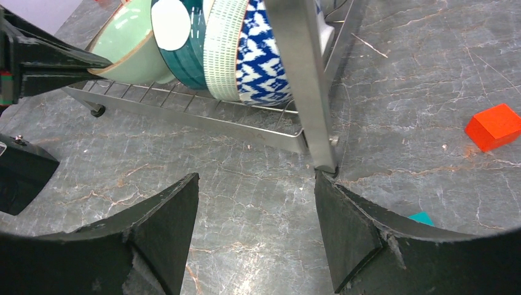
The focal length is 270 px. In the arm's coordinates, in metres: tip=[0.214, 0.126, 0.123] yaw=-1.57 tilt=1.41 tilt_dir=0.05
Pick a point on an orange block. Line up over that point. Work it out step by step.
Orange block: pixel (493, 129)
Going straight down, the gripper lands at: (298, 224)
Error right in the picture: about 0.164 m
Error up in the picture: about 0.055 m
Picture right, in the arm's axes = (cos(yaw), sin(yaw)) = (cos(-1.57), sin(-1.57)) = (0.001, -1.000)
Picture up, in the arm's axes = (-sin(yaw), cos(yaw)) = (1.000, 0.001)
Move = error right * picture right + error up * picture up = 0.164 * (0.001, -1.000) + 0.055 * (1.000, 0.001) = (0.055, -0.164) m
Goal = tip + move = (0.214, 0.126) + (0.055, -0.164) = (0.269, -0.038) m
Length of the move = sqrt(0.055^2 + (-0.164)^2) = 0.173 m
Lined up to begin with (within 0.02 m)? 0.173 >= 0.02, so no
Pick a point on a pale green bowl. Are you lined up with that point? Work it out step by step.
Pale green bowl: pixel (123, 41)
Going straight down, the gripper lands at: (298, 224)
Error right in the picture: about -0.162 m
Error up in the picture: about 0.191 m
Picture right, in the arm's axes = (cos(yaw), sin(yaw)) = (cos(-1.57), sin(-1.57)) = (0.001, -1.000)
Picture up, in the arm's axes = (-sin(yaw), cos(yaw)) = (1.000, 0.001)
Move = error right * picture right + error up * picture up = -0.162 * (0.001, -1.000) + 0.191 * (1.000, 0.001) = (0.191, 0.162) m
Goal = tip + move = (0.214, 0.126) + (0.191, 0.162) = (0.405, 0.288) m
Length of the move = sqrt(0.191^2 + 0.162^2) = 0.250 m
Lined up (within 0.02 m)? 0.250 >= 0.02, so no
